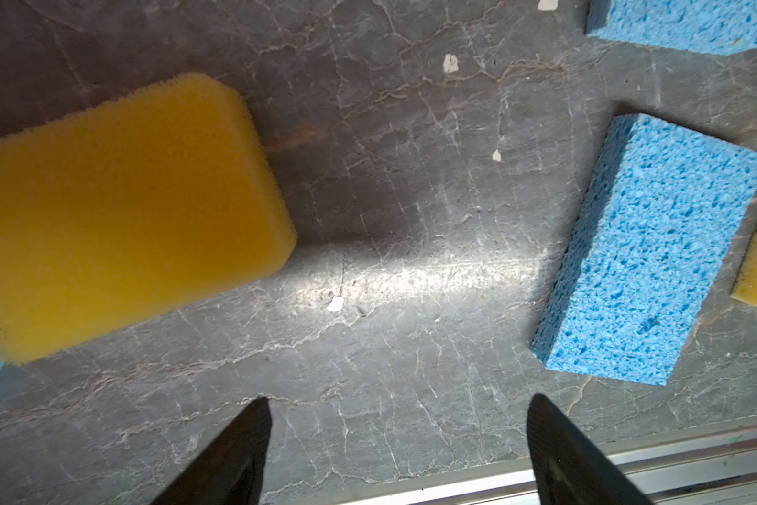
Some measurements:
Swiping on a touchscreen showing this image from the blue sponge near (674, 181) straight over to the thick yellow sponge near (116, 213), would the swipe go right or left?
Answer: left
Is the x-value of the thick yellow sponge near (116, 213) larger than that of the blue sponge near (674, 181) in the image?
Answer: no
